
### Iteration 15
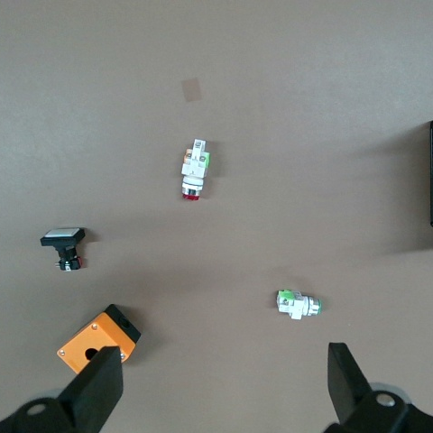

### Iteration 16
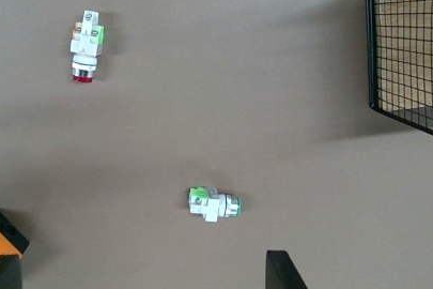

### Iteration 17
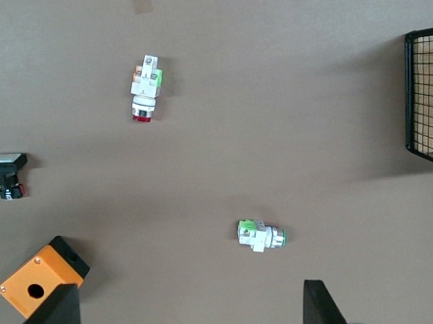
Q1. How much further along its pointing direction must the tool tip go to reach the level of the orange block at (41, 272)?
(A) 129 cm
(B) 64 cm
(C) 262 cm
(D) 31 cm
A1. (D) 31 cm

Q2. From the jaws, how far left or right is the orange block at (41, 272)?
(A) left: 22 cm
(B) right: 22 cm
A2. (A) left: 22 cm

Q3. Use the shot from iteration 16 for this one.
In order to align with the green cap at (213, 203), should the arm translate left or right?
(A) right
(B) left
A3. (A) right

